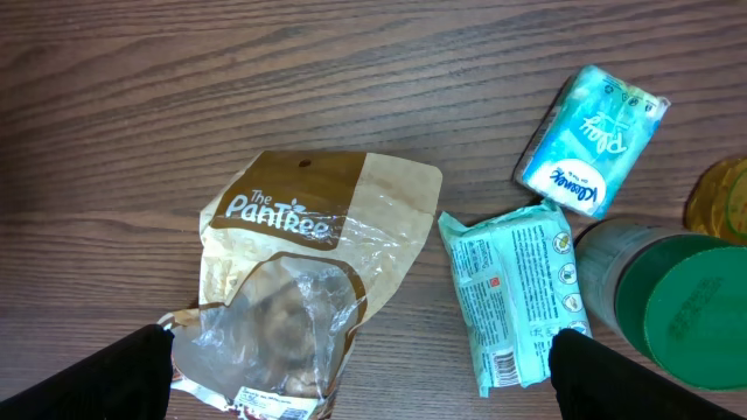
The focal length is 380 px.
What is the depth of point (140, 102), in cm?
26.3
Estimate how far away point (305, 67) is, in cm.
24.8
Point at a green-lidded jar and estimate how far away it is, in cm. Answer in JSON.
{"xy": [683, 308], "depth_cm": 16.3}
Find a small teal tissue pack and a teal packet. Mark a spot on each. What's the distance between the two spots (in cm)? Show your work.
Small teal tissue pack: pixel (594, 140), depth: about 21.0 cm
Teal packet: pixel (510, 289), depth: about 22.7 cm
Offset across the image: about 9.6 cm
Depth offset = 22.7 - 21.0 = 1.7 cm
Total distance = sqrt(offset across the image^2 + depth offset^2) = sqrt(9.6^2 + 1.7^2) = 9.7 cm
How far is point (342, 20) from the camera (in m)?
0.243
